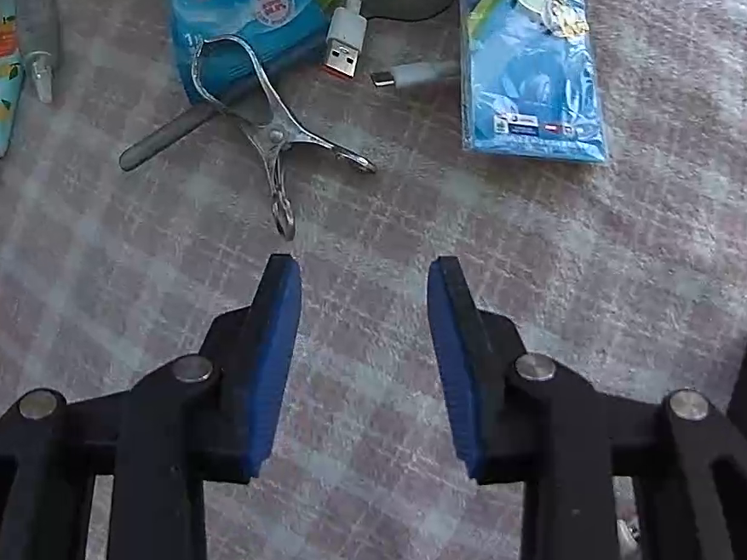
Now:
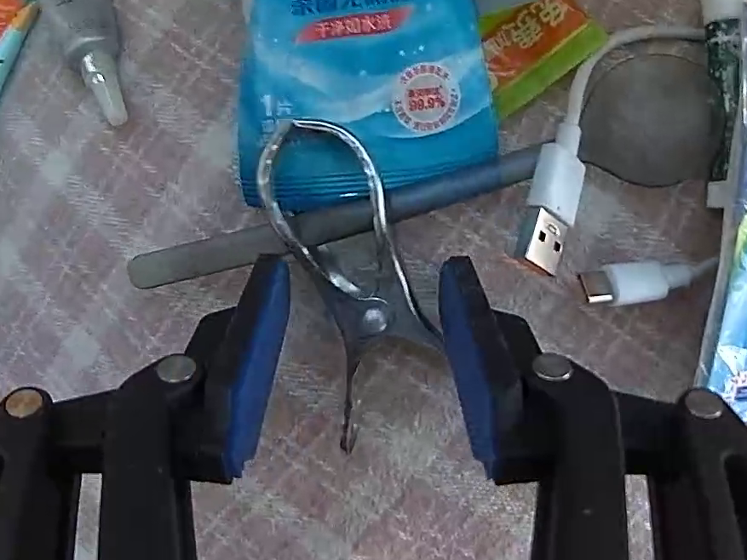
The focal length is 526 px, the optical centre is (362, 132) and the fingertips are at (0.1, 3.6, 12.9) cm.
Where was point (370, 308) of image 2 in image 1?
[273, 130]
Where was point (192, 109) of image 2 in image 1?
[144, 59]
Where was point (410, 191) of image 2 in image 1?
[278, 59]
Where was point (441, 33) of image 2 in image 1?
out of view
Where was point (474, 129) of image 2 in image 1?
[307, 15]
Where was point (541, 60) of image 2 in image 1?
out of view
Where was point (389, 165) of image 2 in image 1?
[263, 49]
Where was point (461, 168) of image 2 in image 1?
[304, 39]
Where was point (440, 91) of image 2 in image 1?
[280, 0]
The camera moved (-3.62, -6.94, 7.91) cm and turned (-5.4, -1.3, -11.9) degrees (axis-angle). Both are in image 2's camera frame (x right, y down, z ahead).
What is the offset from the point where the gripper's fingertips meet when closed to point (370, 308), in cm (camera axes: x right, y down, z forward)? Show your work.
Match in image 1: (273, 130)
Lens distortion: small
Without the rotation = (273, 130) rotated by (5.4, 1.3, 11.9) degrees = (292, 64)
Disparity in y = 64 - 308 = -244 px
Pixels from centre = 64 - 132 = -68 px
Depth = (focal length × move down - pixels from centre × move ahead) / disparity = (526 × (-6.94) - (-68) × 7.91) / (-244) = (-3650.44 - (-537.88)) / (-244) = -3112.56 / (-244) = 12.8 cm
Right of the camera ≈ 0.2 cm
Down from the camera ≈ 4.4 cm
From the fingertips = (right, down, depth) - fingertips = (0.2, 4.4, 12.8) - (0.1, 3.6, 12.9) = (0.1, 0.8, -0.1) cm
Between the fingers? yes
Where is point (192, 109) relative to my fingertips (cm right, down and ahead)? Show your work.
Match in image 1: (144, 59)
Lens distortion: too large to triangulate
Depth ≈ 15.0 cm
Right of the camera ≈ -5.1 cm
Down from the camera ≈ -0.7 cm
From the fingertips = (right, down, depth) - fingertips = (-5.1, -0.7, 15.0) - (0.1, 3.6, 12.9) = (-5.2, -4.3, 2.1) cm
Between the fingers? no
